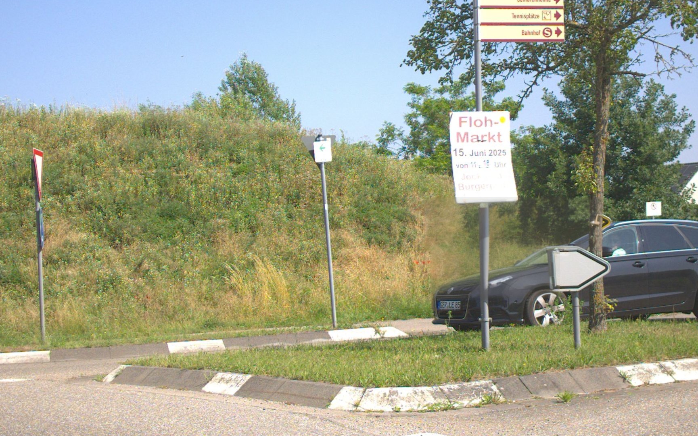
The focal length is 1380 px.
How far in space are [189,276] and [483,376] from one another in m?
15.9

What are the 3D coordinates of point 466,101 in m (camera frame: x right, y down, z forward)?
(4.35, -4.27, 51.15)

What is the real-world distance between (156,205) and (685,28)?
17.2 m

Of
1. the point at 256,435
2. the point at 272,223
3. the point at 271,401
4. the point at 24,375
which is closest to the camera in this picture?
the point at 256,435

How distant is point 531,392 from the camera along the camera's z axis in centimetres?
1065

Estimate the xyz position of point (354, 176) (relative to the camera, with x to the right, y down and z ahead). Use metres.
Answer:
(0.11, -0.91, 30.42)

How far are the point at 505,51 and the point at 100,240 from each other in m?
14.3

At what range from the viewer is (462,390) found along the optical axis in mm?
10506

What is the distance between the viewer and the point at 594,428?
30.7ft

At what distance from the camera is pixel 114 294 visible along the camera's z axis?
25.1 m

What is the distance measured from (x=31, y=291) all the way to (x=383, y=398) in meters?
16.0

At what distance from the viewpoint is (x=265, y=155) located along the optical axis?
3041 cm

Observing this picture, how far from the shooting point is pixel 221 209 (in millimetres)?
28294

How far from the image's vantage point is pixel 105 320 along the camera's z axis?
24.0 metres

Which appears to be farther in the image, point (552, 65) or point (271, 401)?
point (552, 65)

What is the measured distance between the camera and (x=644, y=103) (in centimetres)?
4379

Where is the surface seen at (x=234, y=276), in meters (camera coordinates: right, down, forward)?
(-2.21, 1.12, 26.68)

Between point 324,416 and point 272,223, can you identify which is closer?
point 324,416

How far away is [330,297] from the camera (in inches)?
989

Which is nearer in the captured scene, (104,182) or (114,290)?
(114,290)

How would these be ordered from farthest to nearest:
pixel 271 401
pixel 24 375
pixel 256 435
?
pixel 24 375, pixel 271 401, pixel 256 435

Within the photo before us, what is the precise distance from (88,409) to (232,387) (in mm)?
1457

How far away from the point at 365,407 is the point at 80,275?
16271 mm
